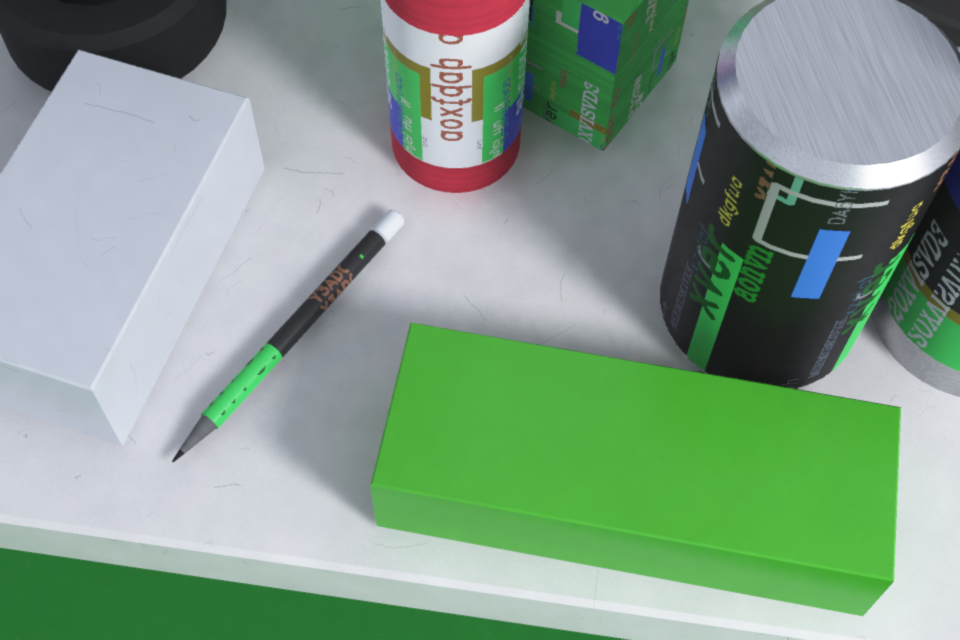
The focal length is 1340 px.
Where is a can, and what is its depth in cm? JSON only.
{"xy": [807, 183], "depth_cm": 33.2}
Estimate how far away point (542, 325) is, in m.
0.445
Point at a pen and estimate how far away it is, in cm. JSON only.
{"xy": [293, 330], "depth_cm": 43.5}
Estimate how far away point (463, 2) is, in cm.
38.6
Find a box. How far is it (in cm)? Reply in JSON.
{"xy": [113, 236], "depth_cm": 41.1}
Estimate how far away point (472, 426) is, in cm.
38.9
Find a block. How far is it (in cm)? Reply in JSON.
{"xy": [641, 469], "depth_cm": 38.4}
